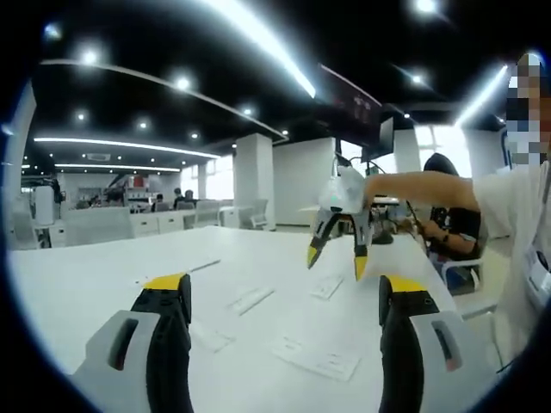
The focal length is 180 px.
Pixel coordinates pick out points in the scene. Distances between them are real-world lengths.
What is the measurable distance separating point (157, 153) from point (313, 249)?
20.570 feet

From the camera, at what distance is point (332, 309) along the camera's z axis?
0.26m

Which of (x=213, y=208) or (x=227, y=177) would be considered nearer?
(x=213, y=208)

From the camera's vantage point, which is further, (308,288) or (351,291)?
(308,288)

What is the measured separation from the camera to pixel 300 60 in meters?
2.07

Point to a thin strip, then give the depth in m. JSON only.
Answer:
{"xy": [207, 264], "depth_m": 0.486}

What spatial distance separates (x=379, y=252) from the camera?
519 mm

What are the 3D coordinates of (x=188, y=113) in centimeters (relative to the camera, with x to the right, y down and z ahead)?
(-202.6, -189.2, 319.9)

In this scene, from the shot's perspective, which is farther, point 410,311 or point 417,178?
point 417,178

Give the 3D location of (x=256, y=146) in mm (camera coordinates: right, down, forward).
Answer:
(-687, -1409, 4518)

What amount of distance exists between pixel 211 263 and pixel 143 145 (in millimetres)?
5313

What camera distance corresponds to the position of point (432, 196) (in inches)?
10.97

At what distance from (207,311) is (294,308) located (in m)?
0.15

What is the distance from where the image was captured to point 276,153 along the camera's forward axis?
5551 mm

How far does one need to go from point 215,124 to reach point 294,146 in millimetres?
2403

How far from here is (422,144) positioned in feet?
12.31

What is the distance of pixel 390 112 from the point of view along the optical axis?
338.7 cm

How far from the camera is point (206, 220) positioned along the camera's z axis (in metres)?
2.31

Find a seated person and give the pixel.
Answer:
(448, 219)
